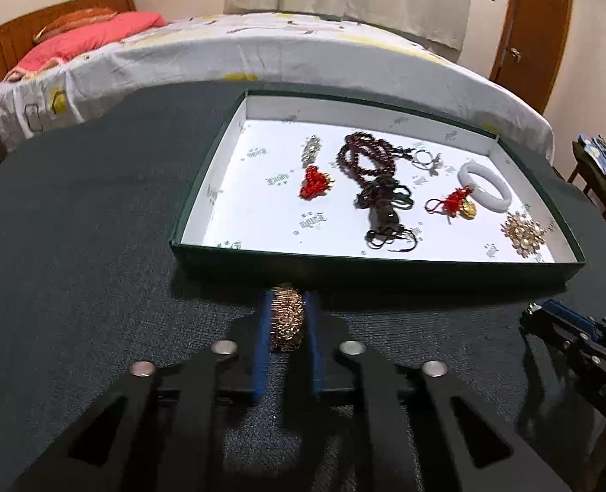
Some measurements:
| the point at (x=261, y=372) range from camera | 7 cm |
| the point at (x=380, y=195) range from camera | 18 cm |
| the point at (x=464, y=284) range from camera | 14 cm |
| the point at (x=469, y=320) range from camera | 14 cm |
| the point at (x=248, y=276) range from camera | 13 cm |
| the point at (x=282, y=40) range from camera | 40 cm |
